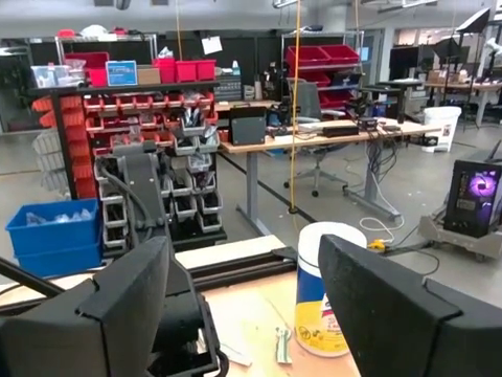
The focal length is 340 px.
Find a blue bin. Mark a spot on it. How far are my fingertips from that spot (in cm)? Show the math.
Where the fingertips would meet: at (243, 248), depth ≈ 10.9 cm
Blue bin: at (48, 237), depth ≈ 216.8 cm
Forward = object depth − fingertip depth = 216.8 − 10.9 = 205.9 cm
Right of the fingertips ≈ -104.2 cm
Down from the fingertips ≈ 28.0 cm
Distance = √(forward² + right² + down²) = √(205.9² + (-104.2)² + 28.0²) = 232.5 cm
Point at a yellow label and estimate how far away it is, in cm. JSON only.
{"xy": [318, 330], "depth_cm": 56.3}
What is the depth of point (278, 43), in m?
4.697
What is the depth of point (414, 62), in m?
4.642
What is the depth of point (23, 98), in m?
5.495
